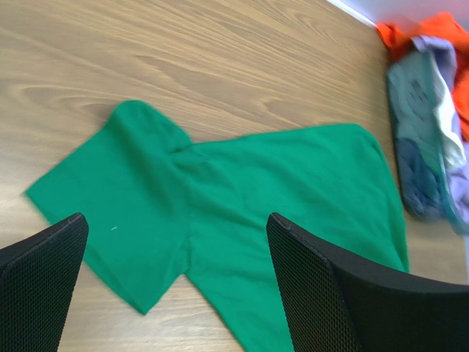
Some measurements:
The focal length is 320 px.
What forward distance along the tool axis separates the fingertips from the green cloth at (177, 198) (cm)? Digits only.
13.2
